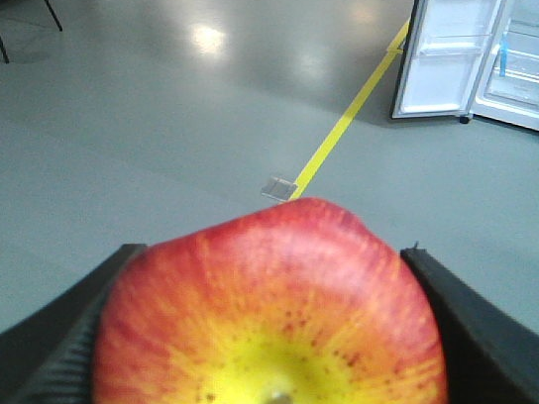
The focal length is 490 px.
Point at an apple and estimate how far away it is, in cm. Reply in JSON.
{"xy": [280, 309], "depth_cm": 8.6}
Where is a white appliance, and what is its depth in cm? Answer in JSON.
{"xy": [502, 26], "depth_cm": 204.4}
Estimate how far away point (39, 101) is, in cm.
235.0
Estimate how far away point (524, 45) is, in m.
2.373
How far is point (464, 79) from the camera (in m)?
2.157
